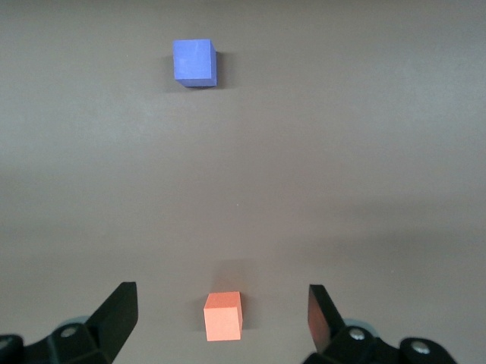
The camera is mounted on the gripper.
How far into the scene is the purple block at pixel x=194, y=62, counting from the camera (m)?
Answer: 0.461
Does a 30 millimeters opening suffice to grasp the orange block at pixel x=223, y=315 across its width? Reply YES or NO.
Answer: NO
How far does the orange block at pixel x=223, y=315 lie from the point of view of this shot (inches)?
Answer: 20.3
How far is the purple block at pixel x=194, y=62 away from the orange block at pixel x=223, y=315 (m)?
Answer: 0.430
